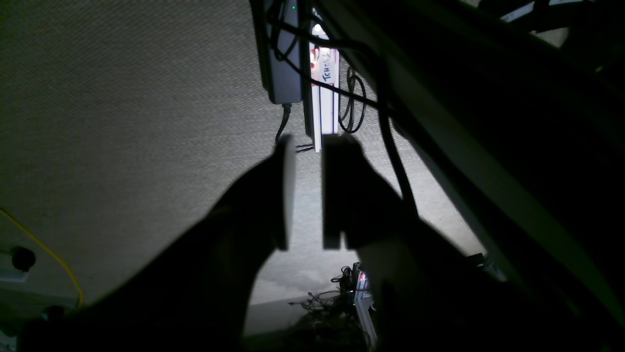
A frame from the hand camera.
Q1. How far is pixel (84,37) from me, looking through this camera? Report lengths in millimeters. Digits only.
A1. 509

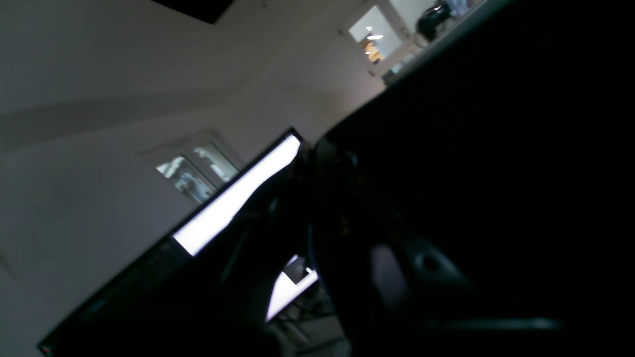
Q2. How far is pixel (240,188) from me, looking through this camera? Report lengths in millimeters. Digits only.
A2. 592

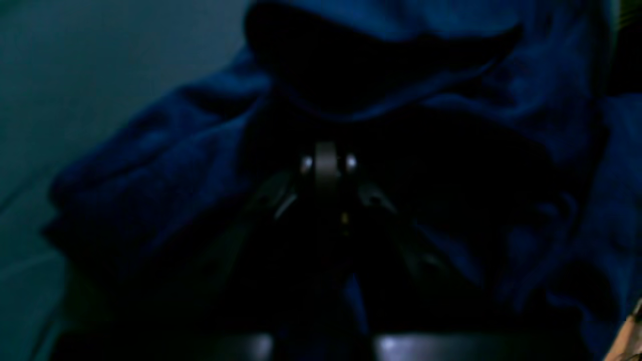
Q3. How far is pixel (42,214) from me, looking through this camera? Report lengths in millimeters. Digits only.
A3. 108

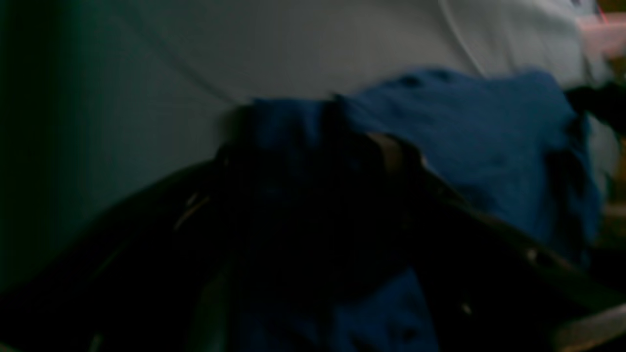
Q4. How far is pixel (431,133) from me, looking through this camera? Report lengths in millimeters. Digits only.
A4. 175

